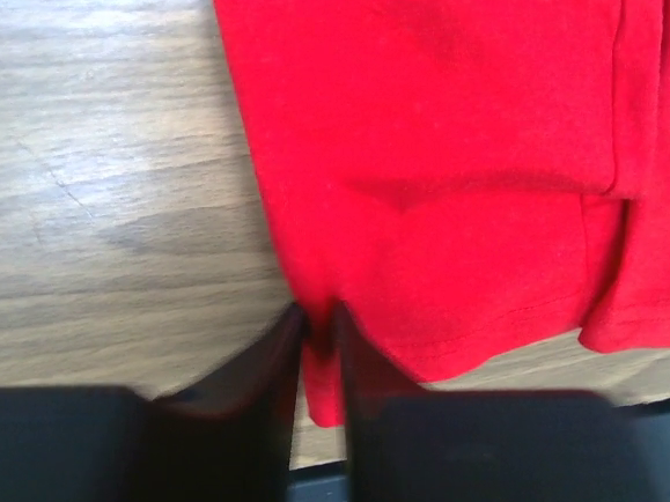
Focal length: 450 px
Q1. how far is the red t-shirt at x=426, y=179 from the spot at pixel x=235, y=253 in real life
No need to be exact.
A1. The distance from the spot at pixel x=235, y=253 to the red t-shirt at x=426, y=179 is 6 cm.

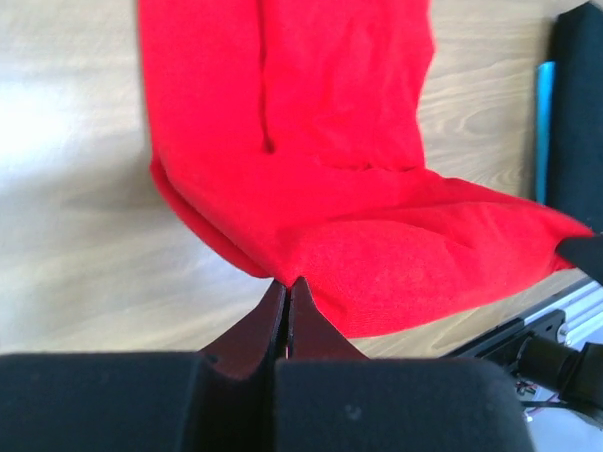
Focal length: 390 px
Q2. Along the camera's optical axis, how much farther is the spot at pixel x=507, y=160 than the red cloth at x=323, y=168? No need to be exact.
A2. The additional distance from the camera to the spot at pixel x=507, y=160, beyond the red cloth at x=323, y=168, is 14 cm.

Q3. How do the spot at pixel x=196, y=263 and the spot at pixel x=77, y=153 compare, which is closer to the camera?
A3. The spot at pixel x=196, y=263 and the spot at pixel x=77, y=153 differ in depth, and the closer of them is the spot at pixel x=77, y=153.

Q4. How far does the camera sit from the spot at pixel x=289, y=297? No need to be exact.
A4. The camera is separated from the spot at pixel x=289, y=297 by 12 cm.

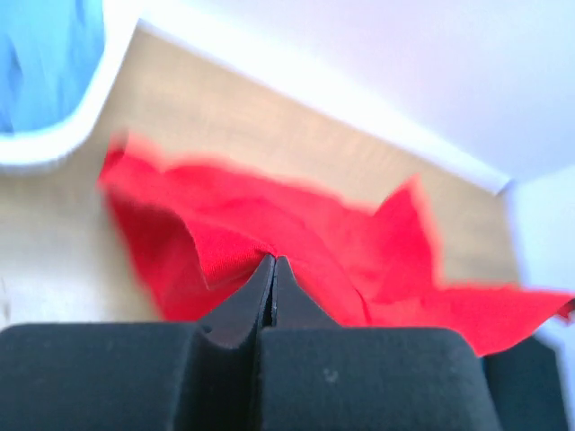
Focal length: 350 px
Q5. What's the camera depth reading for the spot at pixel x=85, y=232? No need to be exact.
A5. The depth of the spot at pixel x=85, y=232 is 39 cm.

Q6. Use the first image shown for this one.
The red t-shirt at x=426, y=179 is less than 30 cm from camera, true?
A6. yep

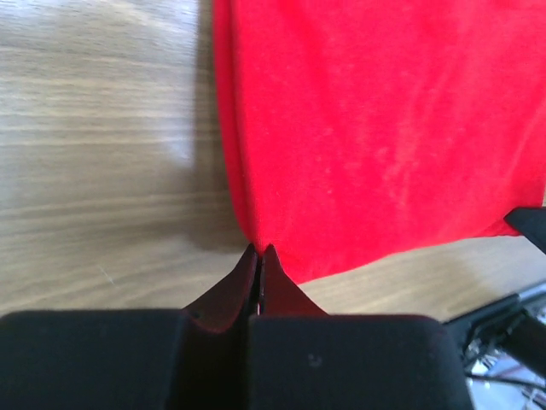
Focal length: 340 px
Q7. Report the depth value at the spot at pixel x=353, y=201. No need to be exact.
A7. Looking through the camera, the spot at pixel x=353, y=201 is about 17 cm away.

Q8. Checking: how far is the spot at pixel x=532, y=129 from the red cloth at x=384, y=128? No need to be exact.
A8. The distance of the spot at pixel x=532, y=129 from the red cloth at x=384, y=128 is about 13 cm.

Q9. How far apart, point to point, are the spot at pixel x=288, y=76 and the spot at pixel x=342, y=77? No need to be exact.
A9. From the spot at pixel x=288, y=76 to the spot at pixel x=342, y=77 it is 3 cm.

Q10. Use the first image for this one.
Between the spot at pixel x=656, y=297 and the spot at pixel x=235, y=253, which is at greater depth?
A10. Between the spot at pixel x=656, y=297 and the spot at pixel x=235, y=253, the more distant from the lens is the spot at pixel x=656, y=297.

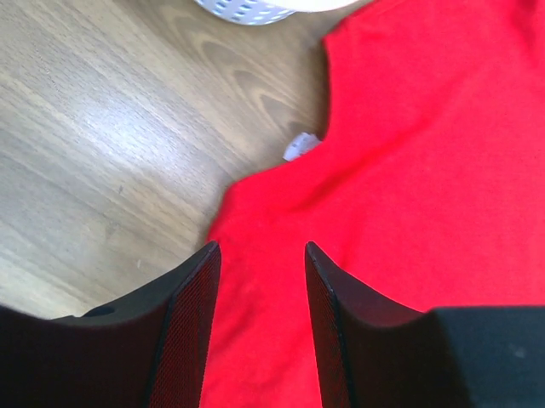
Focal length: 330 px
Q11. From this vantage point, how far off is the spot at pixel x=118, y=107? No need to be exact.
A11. The estimated depth of the spot at pixel x=118, y=107 from the camera is 20 cm.

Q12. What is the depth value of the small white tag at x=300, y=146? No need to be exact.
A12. In camera coordinates, the small white tag at x=300, y=146 has a depth of 24 cm.

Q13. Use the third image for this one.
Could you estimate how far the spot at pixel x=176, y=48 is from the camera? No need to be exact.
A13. The estimated depth of the spot at pixel x=176, y=48 from the camera is 54 cm.

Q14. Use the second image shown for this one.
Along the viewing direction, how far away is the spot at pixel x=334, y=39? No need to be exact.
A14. The distance between the lens and the spot at pixel x=334, y=39 is 32 cm.

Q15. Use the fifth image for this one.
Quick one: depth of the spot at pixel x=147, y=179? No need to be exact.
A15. The distance between the lens and the spot at pixel x=147, y=179 is 21 cm.

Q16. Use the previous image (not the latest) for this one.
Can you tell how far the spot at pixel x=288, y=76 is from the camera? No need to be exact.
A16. Looking through the camera, the spot at pixel x=288, y=76 is about 15 cm away.

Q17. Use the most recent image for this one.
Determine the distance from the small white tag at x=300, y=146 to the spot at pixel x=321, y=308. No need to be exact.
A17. The distance separating the small white tag at x=300, y=146 and the spot at pixel x=321, y=308 is roughly 16 cm.

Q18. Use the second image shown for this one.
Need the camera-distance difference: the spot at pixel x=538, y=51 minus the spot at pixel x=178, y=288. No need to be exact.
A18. The depth of the spot at pixel x=538, y=51 exceeds that of the spot at pixel x=178, y=288 by 17 cm.

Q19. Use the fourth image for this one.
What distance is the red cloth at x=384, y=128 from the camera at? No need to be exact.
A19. Along the camera's viewing axis, the red cloth at x=384, y=128 is 17 cm out.

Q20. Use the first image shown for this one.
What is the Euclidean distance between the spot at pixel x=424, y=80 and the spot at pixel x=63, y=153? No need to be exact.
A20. From the spot at pixel x=424, y=80 to the spot at pixel x=63, y=153 it is 10 cm.

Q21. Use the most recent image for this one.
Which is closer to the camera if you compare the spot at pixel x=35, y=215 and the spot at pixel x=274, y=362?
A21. Checking the spot at pixel x=35, y=215 against the spot at pixel x=274, y=362, the one with less depth is the spot at pixel x=35, y=215.

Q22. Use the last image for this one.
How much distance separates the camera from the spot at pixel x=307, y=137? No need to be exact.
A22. Seen from the camera, the spot at pixel x=307, y=137 lies at a depth of 25 cm.

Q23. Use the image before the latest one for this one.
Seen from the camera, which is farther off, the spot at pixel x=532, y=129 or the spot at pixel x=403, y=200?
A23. Of the spot at pixel x=532, y=129 and the spot at pixel x=403, y=200, the one with the larger depth is the spot at pixel x=532, y=129.

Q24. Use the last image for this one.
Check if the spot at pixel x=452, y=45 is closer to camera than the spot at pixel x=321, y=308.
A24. nope

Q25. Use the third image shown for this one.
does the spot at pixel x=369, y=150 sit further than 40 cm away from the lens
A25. yep

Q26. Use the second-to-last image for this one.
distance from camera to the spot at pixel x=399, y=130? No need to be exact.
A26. Looking through the camera, the spot at pixel x=399, y=130 is about 18 cm away.

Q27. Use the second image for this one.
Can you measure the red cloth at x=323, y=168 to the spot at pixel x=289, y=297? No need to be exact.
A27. The red cloth at x=323, y=168 and the spot at pixel x=289, y=297 sit about 21 cm from each other.

